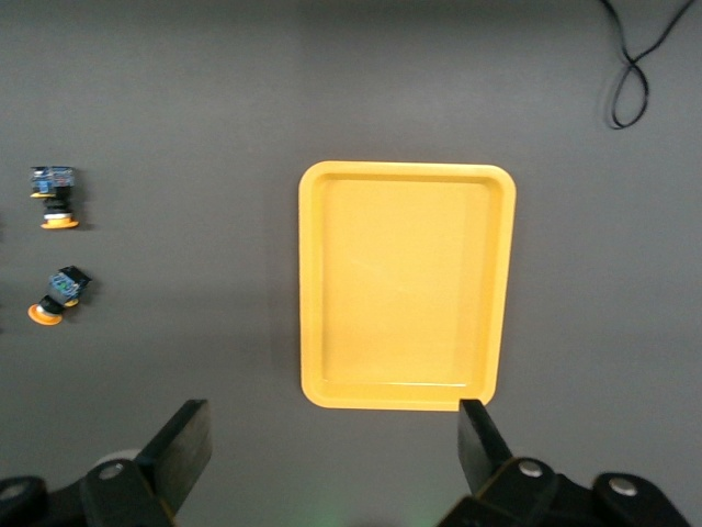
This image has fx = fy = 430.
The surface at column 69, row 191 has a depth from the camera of 0.556 m.
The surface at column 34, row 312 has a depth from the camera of 0.562 m.
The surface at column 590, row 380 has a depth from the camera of 0.600 m.
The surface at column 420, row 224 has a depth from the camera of 0.554 m.
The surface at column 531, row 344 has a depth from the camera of 0.589 m.
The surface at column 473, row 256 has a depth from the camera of 0.562 m.
